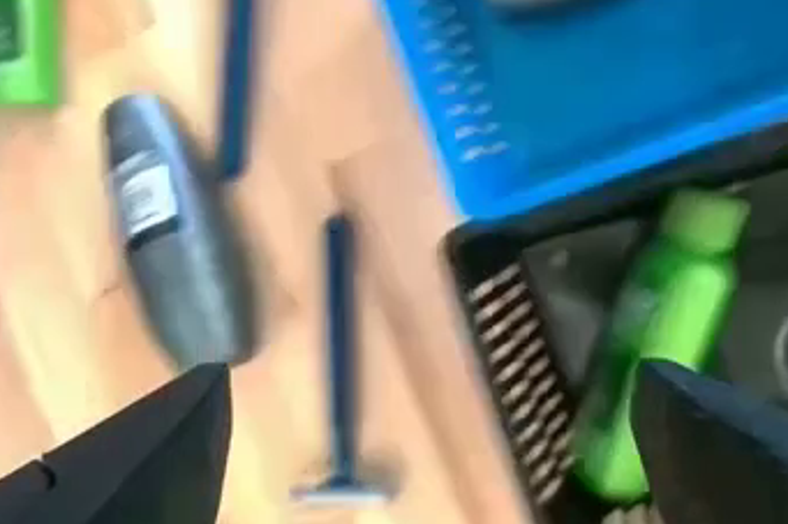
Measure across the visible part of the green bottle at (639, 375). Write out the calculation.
Real size ≈ 10.1 cm
Opposite edges: (590, 488), (720, 195)
Apparent size = sqrt((720 - 590)^2 + (488 - 195)^2) = 321 px
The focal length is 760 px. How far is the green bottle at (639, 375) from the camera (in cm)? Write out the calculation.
Depth = focal length * real size / apparent size = 760 * 10.1 / 321 = 23.9 cm
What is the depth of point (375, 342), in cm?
29.7
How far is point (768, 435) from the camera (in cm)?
8.4
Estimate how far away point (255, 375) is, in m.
0.316
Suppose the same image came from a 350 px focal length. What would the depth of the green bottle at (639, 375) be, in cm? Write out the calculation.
Depth = focal length * real size / apparent size = 350 * 10.1 / 321 = 11.0 cm
